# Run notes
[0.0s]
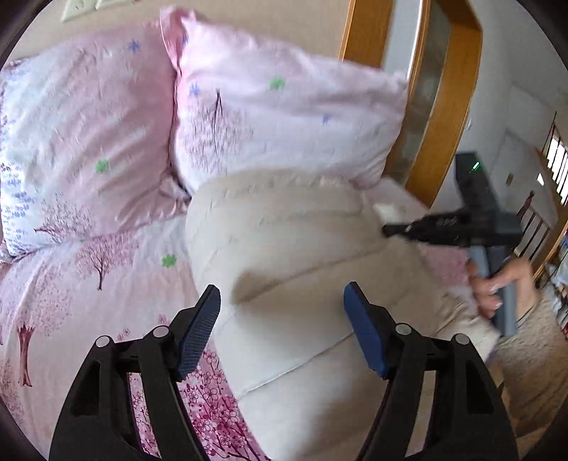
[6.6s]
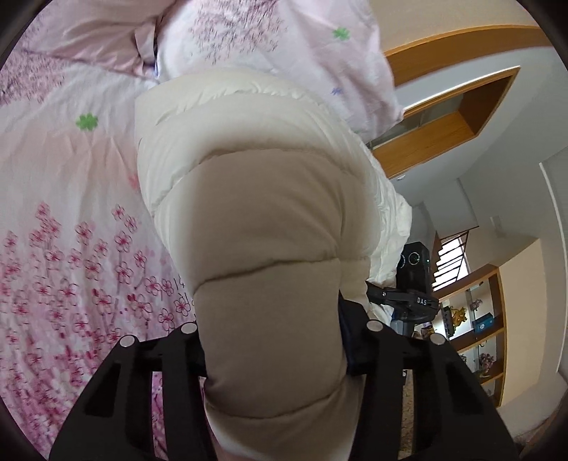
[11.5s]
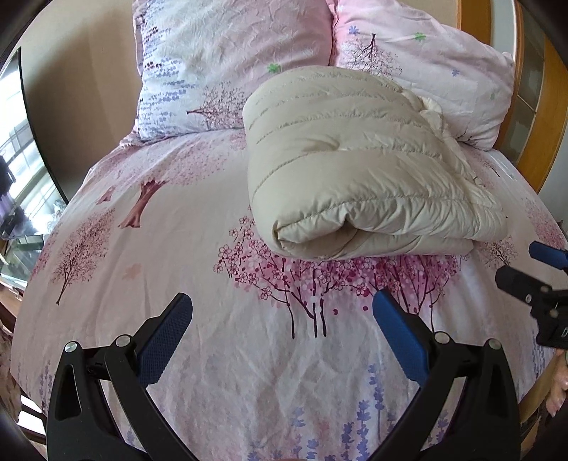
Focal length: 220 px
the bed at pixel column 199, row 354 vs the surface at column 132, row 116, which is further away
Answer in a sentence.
Ranking the bed at pixel column 199, row 354 and the surface at column 132, row 116 by depth, the farther comes out as the surface at column 132, row 116.

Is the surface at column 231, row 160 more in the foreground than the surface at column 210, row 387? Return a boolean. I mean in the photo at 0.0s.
false

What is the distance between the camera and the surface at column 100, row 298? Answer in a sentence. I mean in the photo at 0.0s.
In camera coordinates, the surface at column 100, row 298 has a depth of 8 inches.

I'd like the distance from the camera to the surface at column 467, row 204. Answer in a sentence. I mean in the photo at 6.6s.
In camera coordinates, the surface at column 467, row 204 has a depth of 117 inches.

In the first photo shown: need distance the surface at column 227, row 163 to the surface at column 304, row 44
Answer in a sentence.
Taking depth into account, the surface at column 227, row 163 and the surface at column 304, row 44 are 14 inches apart.

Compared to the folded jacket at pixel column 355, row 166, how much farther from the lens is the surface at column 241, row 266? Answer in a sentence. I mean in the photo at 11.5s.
The camera's distance to the surface at column 241, row 266 is greater than its distance to the folded jacket at pixel column 355, row 166 by 2 inches.

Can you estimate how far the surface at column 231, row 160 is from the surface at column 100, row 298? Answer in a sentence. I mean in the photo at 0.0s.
Going straight from the surface at column 100, row 298 to the surface at column 231, row 160 covers 11 inches.

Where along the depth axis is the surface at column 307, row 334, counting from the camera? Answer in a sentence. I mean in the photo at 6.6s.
The image puts the surface at column 307, row 334 at a depth of 3 inches.

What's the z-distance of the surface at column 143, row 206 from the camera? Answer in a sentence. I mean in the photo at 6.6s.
From where the picture was taken, the surface at column 143, row 206 is about 5 inches away.

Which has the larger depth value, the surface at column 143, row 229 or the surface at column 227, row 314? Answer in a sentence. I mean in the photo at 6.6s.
Between the surface at column 143, row 229 and the surface at column 227, row 314, the object deeper in the scene is the surface at column 143, row 229.

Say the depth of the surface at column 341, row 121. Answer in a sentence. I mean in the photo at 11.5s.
The surface at column 341, row 121 appears at a camera distance of 7 inches.

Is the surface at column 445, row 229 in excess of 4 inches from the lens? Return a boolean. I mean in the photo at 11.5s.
true

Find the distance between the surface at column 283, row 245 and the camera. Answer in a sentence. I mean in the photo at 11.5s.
Judging by eye, the surface at column 283, row 245 is 6 inches from the camera.

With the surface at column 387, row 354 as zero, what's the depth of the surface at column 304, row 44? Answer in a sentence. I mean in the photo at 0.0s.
Along the viewing axis, the surface at column 304, row 44 lies beyond the surface at column 387, row 354 by 12 inches.

